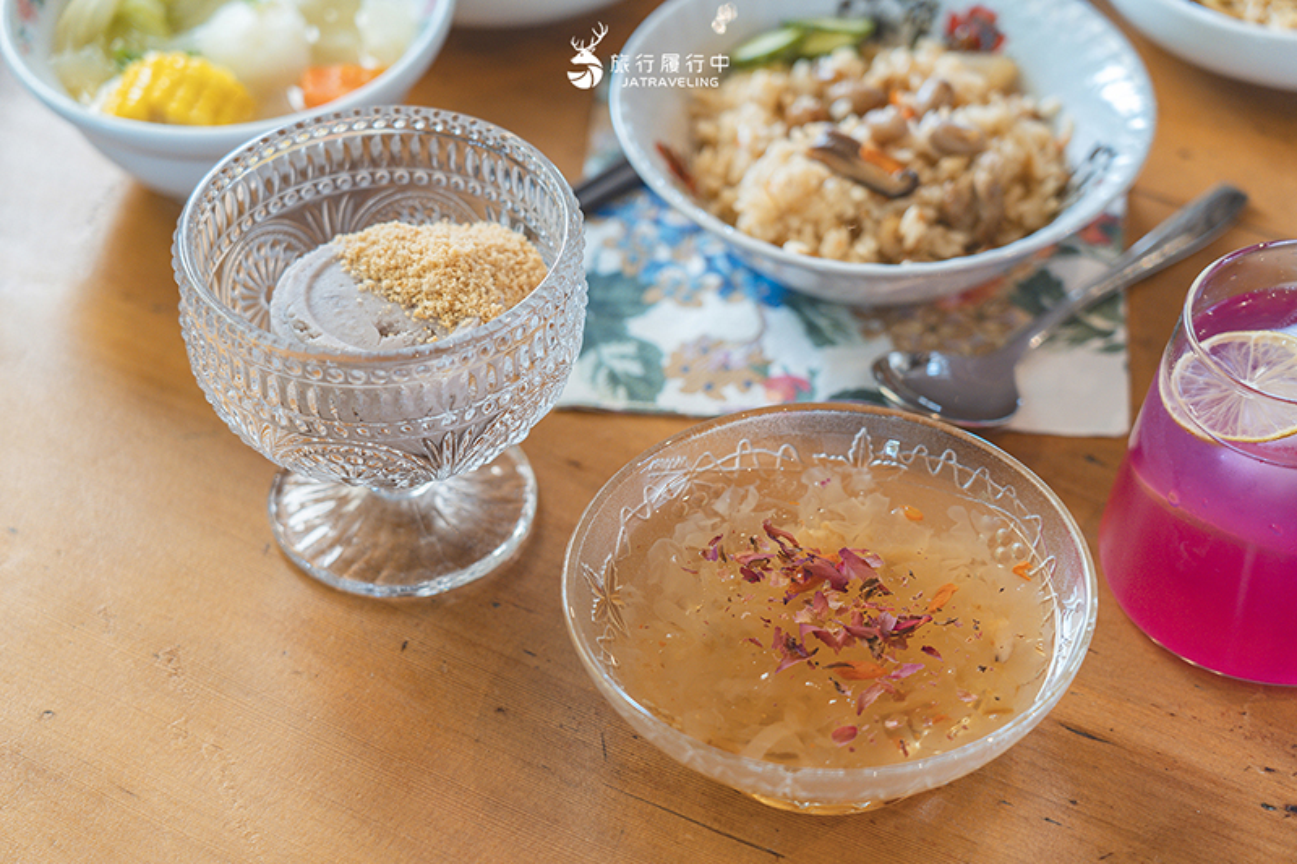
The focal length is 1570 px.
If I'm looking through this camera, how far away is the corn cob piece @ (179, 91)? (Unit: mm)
Roughly 479 millimetres.
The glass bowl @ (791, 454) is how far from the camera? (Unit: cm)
Roughly 40.5 centimetres.
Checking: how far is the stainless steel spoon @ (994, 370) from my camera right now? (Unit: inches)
Roughly 17.8 inches.
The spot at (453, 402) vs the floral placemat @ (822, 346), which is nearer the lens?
The spot at (453, 402).
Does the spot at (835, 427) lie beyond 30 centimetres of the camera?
Yes.
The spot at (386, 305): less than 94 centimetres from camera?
Yes.
